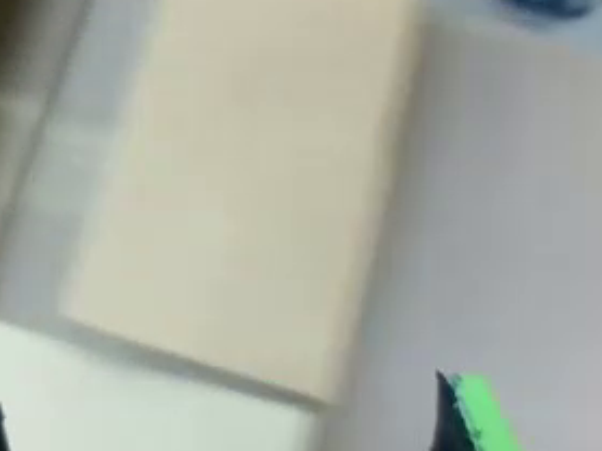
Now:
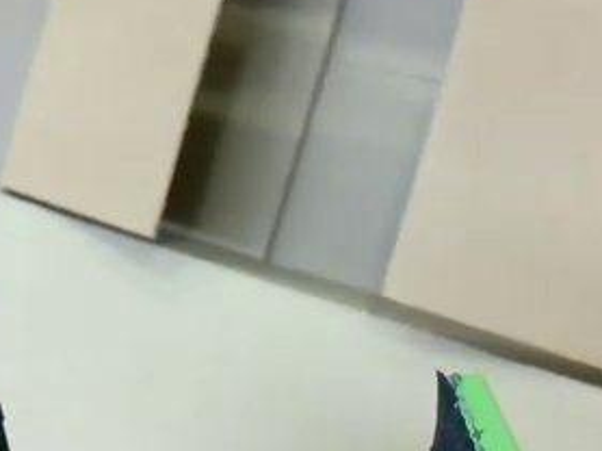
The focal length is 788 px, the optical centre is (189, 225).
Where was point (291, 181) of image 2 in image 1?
[1, 243]
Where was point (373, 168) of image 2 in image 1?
[72, 232]
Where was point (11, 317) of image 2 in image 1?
out of view
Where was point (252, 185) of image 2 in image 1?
out of view
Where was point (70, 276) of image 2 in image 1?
out of view
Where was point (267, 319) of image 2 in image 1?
out of view
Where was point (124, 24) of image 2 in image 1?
out of view
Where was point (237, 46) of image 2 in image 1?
out of view
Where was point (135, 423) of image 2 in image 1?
out of view
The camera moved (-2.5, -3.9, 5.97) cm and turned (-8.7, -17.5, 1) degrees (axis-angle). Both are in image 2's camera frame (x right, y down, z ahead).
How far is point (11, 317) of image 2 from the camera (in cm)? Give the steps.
In image 1: out of view, so can't triangulate
Depth by eye ≈ 38.2 cm
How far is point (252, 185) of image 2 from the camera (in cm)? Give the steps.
In image 1: out of view, so can't triangulate
Depth by eye ≈ 45.9 cm
